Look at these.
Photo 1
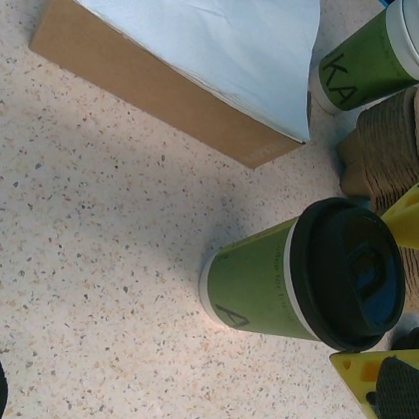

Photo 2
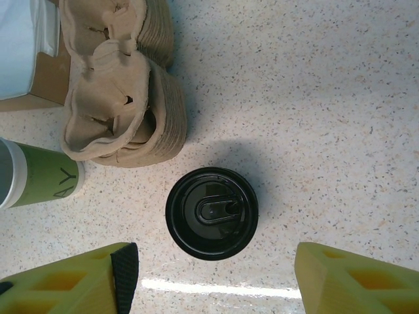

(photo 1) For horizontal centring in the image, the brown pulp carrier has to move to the left.
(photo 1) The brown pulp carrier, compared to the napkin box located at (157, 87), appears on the right side in the image.
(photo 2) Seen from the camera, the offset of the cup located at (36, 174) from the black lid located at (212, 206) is 20 centimeters to the left, 3 centimeters up and 3 centimeters forward.
